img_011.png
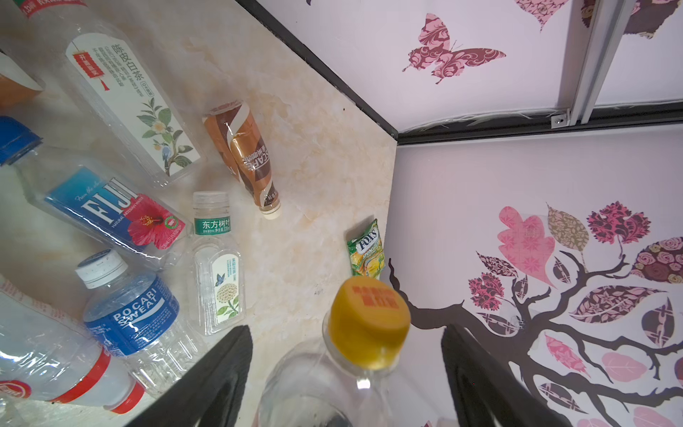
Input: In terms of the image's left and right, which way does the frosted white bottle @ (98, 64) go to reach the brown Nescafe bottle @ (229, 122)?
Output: Right.
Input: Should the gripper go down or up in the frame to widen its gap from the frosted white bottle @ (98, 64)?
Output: Down.
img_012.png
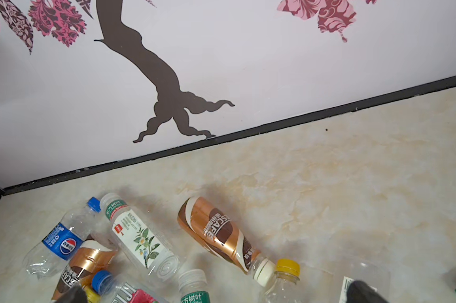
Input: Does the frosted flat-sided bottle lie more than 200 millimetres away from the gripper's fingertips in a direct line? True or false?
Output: True.
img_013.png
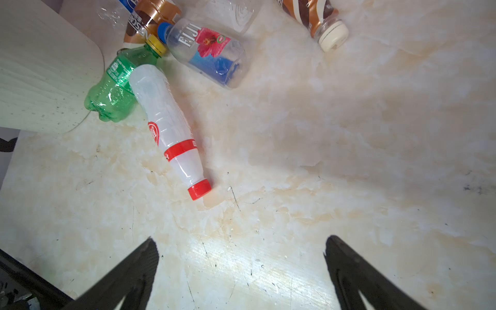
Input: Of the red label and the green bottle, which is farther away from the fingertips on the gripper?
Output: The green bottle.
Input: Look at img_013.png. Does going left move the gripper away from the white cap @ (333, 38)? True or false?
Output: True.
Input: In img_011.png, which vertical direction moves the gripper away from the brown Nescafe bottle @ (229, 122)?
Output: Down.
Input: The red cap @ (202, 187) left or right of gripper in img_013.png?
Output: Left.
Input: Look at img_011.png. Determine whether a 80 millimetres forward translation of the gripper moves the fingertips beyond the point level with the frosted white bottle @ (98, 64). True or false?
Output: False.
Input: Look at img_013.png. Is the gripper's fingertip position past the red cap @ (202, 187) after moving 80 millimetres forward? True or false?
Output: False.
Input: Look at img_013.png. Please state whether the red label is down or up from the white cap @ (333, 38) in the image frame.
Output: Down.
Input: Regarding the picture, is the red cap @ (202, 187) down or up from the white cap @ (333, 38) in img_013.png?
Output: Down.
